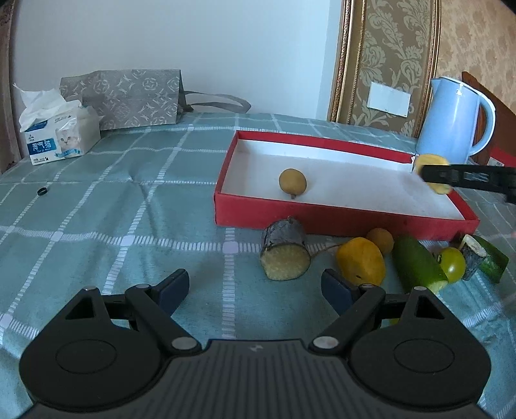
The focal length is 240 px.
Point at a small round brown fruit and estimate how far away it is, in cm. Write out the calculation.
Position in the image: (292, 180)
Edge pixels: (282, 172), (303, 192)
Size in the image = sqrt((303 - 282)^2 + (192 - 172)^2) = 29 px
Physical size ≈ 3.1 cm
Distance from the camera = focal length * physical size / size in the image = 240 * 3.1 / 29 = 25.7 cm
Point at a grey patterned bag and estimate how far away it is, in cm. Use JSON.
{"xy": [129, 98], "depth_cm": 40.7}
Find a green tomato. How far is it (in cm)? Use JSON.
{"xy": [450, 259], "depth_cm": 16.3}
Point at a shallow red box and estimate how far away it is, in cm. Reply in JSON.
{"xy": [361, 188], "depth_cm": 29.9}
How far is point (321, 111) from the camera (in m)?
0.72
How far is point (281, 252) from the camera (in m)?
0.16
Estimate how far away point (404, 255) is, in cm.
17.4
